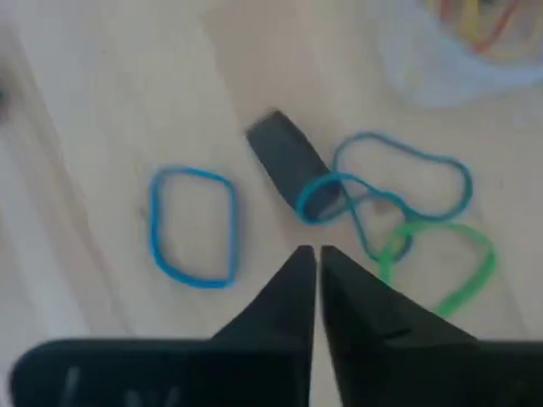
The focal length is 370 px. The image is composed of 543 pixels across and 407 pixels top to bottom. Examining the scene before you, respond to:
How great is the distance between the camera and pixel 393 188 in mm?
180

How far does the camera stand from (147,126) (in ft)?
0.623

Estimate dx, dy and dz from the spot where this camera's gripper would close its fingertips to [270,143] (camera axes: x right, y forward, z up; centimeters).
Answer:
(-1.2, 5.9, 4.6)

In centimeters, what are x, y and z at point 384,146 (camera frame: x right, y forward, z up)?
(5.6, 18.0, 2.8)

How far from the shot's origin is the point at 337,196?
173mm

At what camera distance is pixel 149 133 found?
190 mm

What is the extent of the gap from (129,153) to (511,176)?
0.192m

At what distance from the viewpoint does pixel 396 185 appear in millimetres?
180

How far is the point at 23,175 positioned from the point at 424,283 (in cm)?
21.6

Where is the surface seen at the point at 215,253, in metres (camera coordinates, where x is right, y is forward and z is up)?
(-0.029, 0.189, -0.026)

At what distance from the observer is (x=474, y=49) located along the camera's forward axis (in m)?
0.174

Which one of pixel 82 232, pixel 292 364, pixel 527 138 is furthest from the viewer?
pixel 82 232

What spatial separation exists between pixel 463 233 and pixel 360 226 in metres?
0.050

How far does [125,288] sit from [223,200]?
7.0cm

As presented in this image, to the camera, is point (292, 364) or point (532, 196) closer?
point (292, 364)

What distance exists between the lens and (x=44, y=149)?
0.640ft

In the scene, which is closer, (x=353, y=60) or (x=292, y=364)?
(x=292, y=364)

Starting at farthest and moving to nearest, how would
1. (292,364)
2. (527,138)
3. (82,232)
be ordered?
1. (82,232)
2. (527,138)
3. (292,364)

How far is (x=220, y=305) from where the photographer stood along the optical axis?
0.622ft

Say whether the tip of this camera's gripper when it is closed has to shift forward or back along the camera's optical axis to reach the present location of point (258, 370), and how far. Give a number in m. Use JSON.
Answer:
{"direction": "back", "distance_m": 0.074}

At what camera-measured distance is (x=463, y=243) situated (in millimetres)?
178

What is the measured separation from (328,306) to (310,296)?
1.8 centimetres

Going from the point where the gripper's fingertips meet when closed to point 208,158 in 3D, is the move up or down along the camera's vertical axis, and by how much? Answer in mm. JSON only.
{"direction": "up", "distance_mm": 41}

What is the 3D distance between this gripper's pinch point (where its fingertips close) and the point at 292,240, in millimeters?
76

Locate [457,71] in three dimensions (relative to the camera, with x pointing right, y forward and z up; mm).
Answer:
(90, 176, 64)

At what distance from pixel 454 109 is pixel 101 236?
0.624 ft
